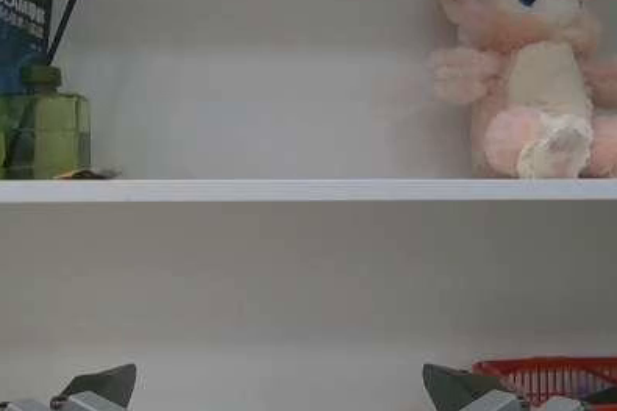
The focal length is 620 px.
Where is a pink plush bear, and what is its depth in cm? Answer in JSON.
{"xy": [533, 82], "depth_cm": 66.2}
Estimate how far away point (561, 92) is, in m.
0.654
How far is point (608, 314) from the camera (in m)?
0.816
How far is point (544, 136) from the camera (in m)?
0.569
